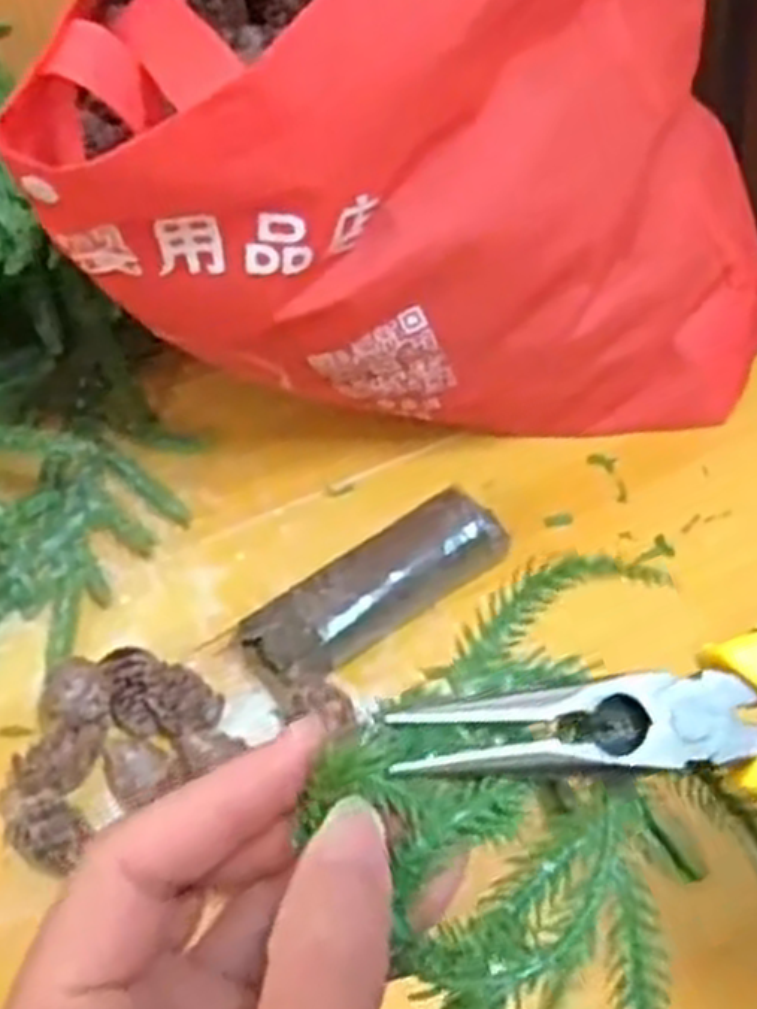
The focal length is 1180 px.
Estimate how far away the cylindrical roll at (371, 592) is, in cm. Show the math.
Edge pixels: (252, 668), (492, 512)
Real span ≈ 11.7 cm
Span in pixels = √((492 − 252)² + (668 − 512)²) = 286 px
Depth = focal length × real span ÷ span in pixels = 1180 × 11.7 ÷ 286 = 48.3 cm
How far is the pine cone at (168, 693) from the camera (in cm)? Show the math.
Edge pixels: (97, 663), (221, 716)
Real span ≈ 5.1 cm
Span in pixels = √((221 − 97)² + (716 − 663)²) = 135 px
Depth = focal length × real span ÷ span in pixels = 1180 × 5.1 ÷ 135 = 44.6 cm
